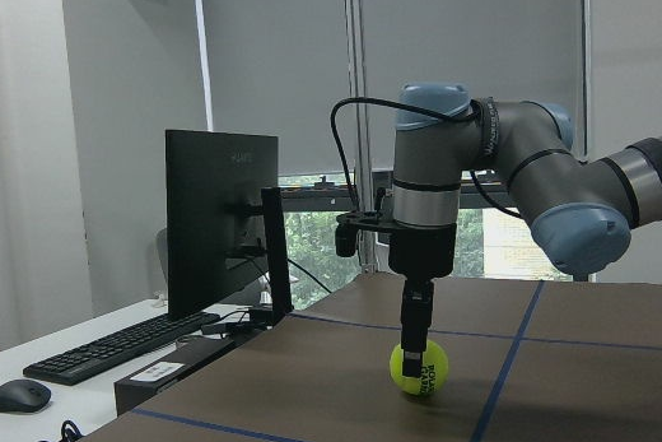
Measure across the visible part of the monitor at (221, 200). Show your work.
Real size ≈ 31.6 cm
Edges: (221, 133), (221, 299)
Size in the image = 299 - 133 = 166 px
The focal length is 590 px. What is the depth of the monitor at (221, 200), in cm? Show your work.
Depth = focal length · real size / size in the image = 590 · 31.6 / 166 = 112.3 cm
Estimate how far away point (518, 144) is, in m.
0.587
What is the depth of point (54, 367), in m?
1.124
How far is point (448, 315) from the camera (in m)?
1.032
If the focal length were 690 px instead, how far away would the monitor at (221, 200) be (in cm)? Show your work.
Depth = focal length · real size / size in the image = 690 · 31.6 / 166 = 131.3 cm
